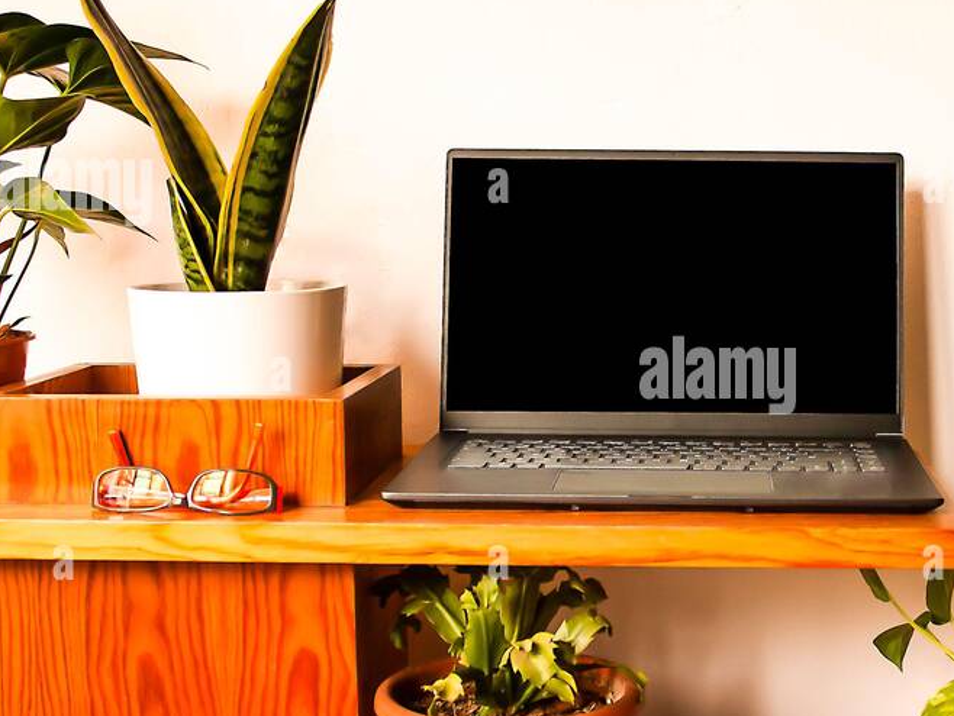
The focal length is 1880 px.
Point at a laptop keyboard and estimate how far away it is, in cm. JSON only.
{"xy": [672, 454], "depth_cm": 141.1}
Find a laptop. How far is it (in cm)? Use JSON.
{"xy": [672, 335], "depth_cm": 147.5}
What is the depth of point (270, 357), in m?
1.33
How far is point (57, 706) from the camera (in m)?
1.32
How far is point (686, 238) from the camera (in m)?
1.47
